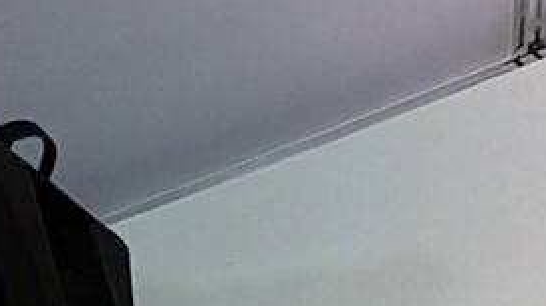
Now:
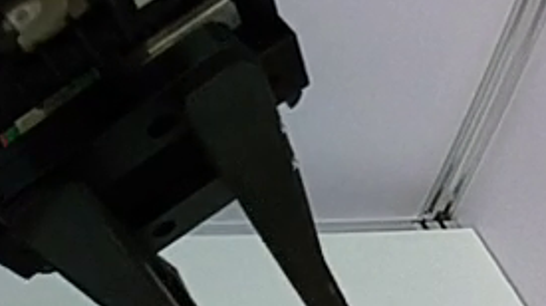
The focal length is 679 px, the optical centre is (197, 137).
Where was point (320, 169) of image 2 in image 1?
[387, 51]
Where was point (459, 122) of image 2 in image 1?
out of view
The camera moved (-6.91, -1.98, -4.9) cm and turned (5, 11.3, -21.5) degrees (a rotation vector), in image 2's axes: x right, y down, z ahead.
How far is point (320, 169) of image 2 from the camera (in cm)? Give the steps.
Match in image 1: (387, 51)
Lens distortion: too large to triangulate
Depth by eye ≈ 80.5 cm
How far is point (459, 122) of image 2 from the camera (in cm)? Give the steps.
Match in image 1: out of view, so can't triangulate
Depth by eye ≈ 81.0 cm
